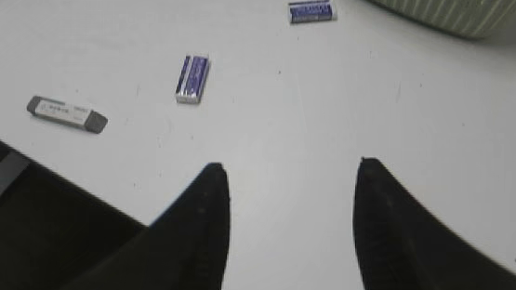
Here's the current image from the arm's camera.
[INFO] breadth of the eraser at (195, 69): 2.2 cm
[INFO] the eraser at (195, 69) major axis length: 4.5 cm
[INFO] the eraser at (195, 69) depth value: 40.3 cm
